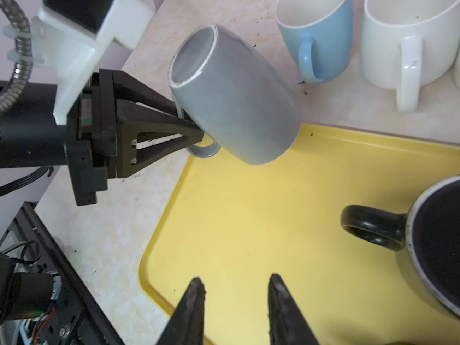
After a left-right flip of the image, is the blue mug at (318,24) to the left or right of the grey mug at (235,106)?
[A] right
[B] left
[B]
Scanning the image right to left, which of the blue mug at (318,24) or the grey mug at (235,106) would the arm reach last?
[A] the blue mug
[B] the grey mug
[B]
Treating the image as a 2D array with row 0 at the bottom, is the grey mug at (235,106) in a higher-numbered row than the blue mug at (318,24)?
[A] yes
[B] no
[B]
